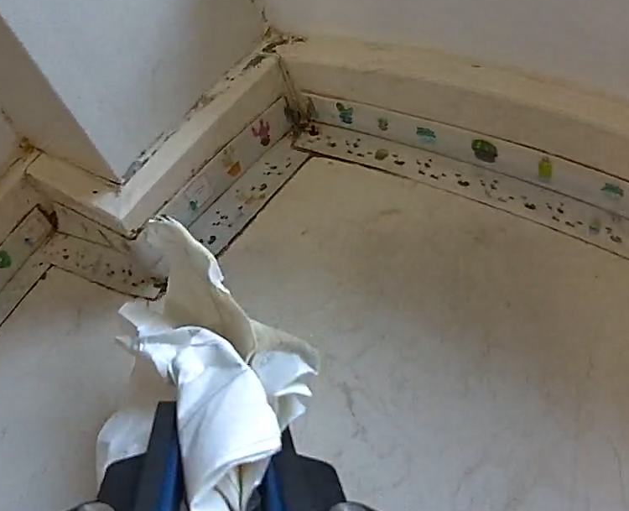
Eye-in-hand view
Next, the distance between pixel (340, 292) and the crumpled white tissue near (217, 377). [inches]
Answer: about 2.6 inches
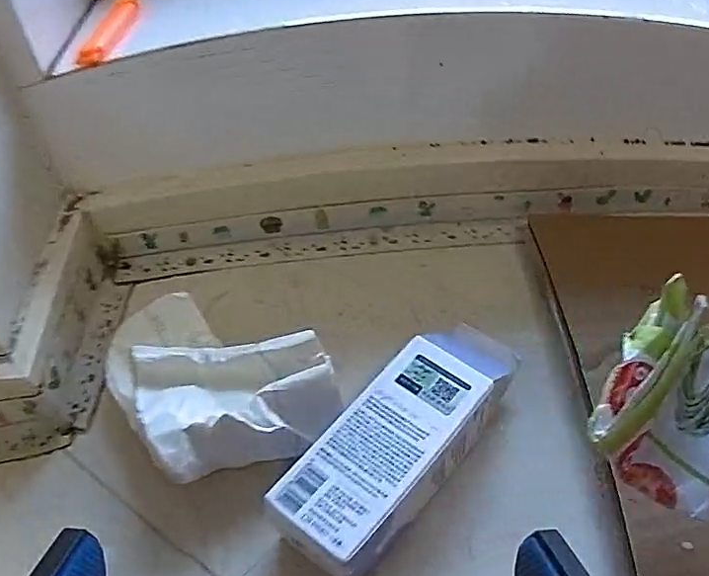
Next, the distance between the crumpled tissue near (222, 389) and pixel (416, 171). [inches]
Answer: about 5.7 inches
